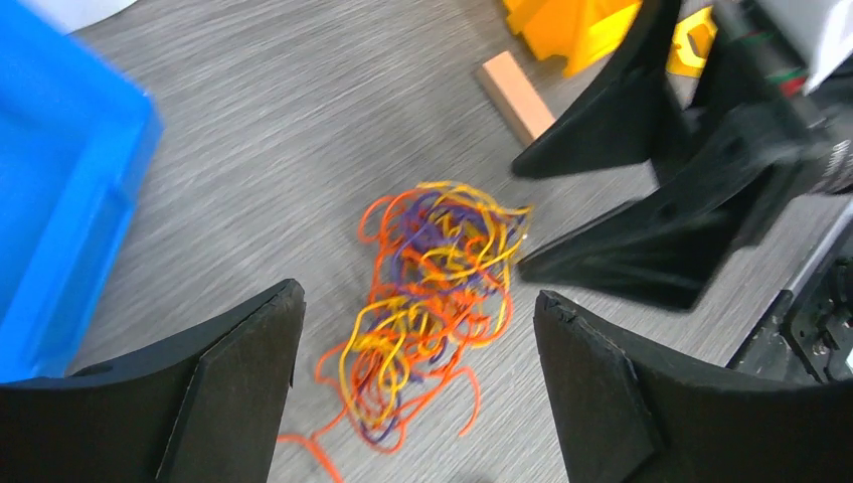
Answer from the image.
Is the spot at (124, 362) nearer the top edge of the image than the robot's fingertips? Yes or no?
no
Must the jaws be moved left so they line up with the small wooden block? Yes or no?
no
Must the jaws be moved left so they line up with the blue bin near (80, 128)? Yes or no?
yes
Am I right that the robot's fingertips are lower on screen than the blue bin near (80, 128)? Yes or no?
yes
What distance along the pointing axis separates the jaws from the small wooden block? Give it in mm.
197
